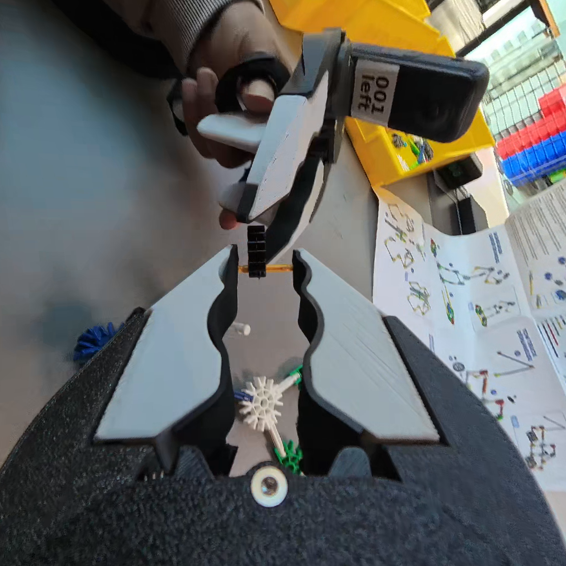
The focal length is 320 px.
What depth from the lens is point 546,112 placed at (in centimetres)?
430.8

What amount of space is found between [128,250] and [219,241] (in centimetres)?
7.4

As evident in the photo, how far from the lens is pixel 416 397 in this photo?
0.07 m

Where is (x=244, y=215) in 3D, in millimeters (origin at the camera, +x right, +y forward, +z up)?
(-16, 126, 27)

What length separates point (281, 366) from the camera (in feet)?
0.88

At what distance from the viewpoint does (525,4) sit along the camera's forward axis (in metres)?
2.61

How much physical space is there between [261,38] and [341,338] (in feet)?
0.67

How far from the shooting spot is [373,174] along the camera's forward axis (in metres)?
0.44

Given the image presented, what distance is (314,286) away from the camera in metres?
0.11

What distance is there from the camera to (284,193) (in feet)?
0.46

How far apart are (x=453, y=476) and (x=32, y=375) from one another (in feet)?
0.63

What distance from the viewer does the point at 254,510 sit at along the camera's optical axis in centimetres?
4.9

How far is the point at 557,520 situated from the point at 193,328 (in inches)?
17.76

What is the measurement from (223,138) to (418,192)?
496 millimetres

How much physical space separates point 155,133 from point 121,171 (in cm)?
5.1

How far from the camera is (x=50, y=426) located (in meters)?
0.06

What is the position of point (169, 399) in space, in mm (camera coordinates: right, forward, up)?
(-25, 69, -26)

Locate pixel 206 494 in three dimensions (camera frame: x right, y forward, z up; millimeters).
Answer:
(-12, 50, -34)
